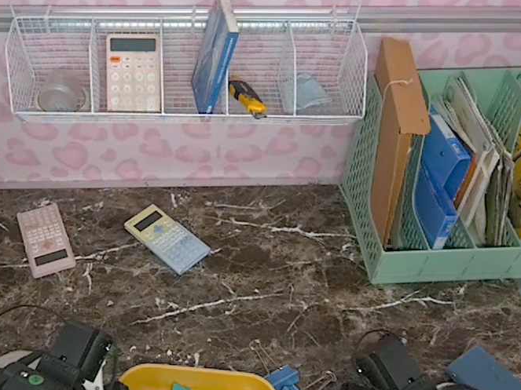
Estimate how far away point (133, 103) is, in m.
0.96
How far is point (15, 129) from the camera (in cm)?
116.9
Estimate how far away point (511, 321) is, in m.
1.02
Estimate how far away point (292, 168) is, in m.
1.25
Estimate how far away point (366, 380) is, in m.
0.70
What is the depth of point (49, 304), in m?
1.05
